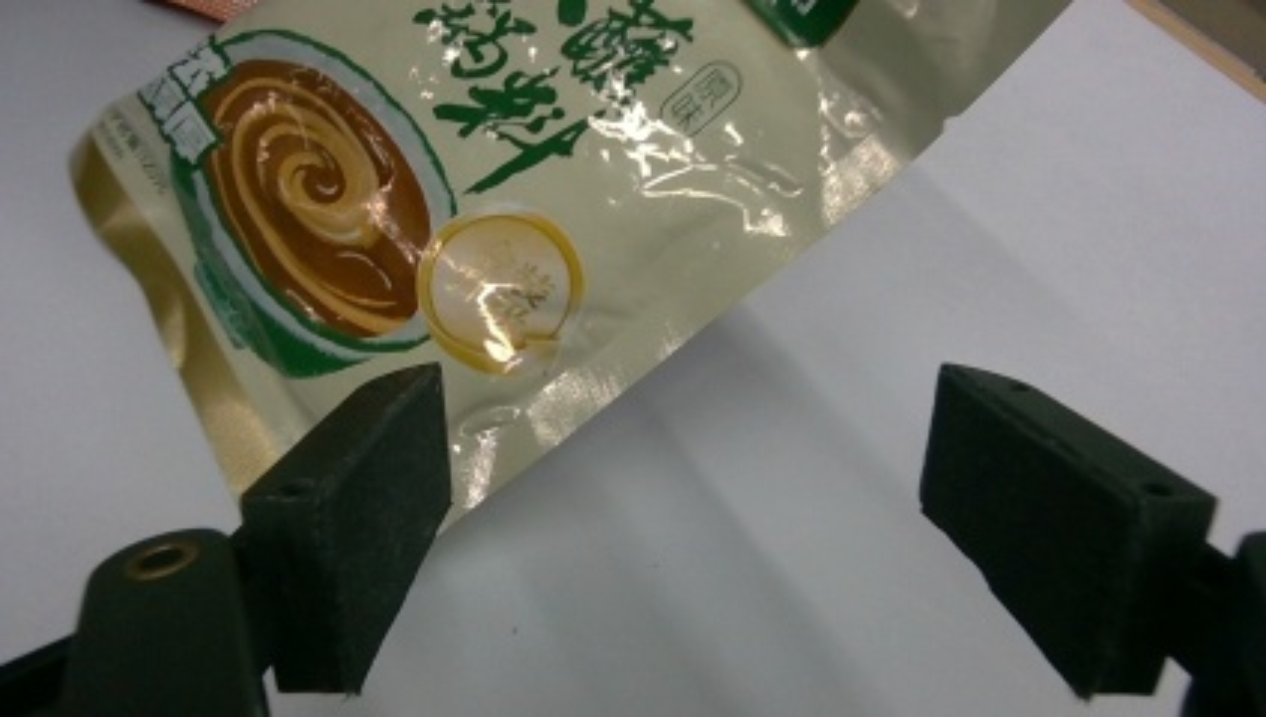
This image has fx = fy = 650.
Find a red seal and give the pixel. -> Not found
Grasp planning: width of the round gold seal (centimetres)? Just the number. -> 3.1
